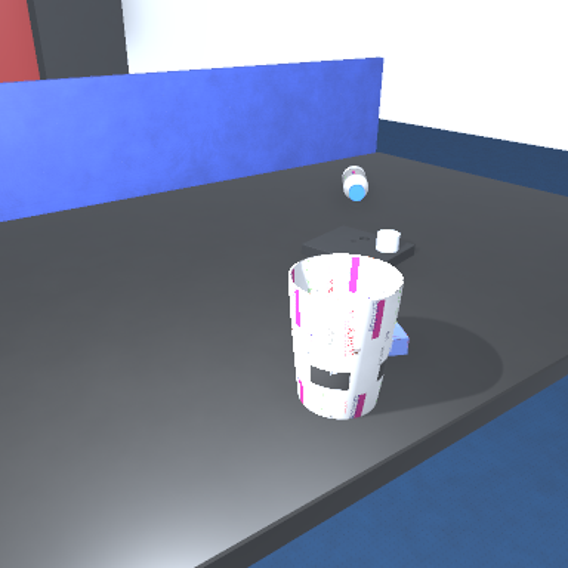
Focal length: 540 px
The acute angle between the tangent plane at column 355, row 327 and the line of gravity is 4 degrees.
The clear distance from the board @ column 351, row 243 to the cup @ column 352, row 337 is 9.1 inches.
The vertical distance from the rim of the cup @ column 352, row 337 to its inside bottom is 4.6 inches.
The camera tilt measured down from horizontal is 26 degrees.
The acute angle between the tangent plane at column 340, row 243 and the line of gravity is 90 degrees.
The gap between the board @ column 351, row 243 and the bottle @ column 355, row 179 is 6.4 inches.
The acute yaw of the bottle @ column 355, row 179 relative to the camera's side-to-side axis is 86 degrees.
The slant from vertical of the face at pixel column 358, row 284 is 4 degrees.
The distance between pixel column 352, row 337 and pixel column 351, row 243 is 15.9 inches.
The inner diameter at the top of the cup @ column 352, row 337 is 3.7 inches.
